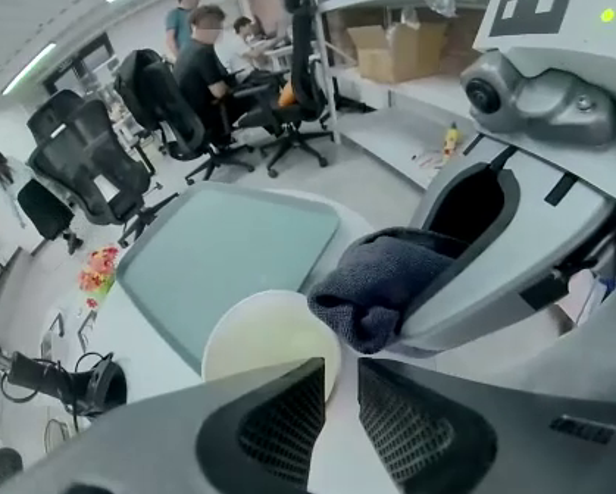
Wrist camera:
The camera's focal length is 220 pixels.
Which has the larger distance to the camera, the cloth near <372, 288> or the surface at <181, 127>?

The surface at <181, 127> sits farther back.

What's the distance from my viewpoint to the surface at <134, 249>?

Close to 35.7 cm.

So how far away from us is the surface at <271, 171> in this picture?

Maybe 160.1 cm.

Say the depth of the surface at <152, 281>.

Roughly 30.1 cm.

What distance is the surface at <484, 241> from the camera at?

Looks like 6.9 cm.

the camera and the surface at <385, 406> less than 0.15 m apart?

yes

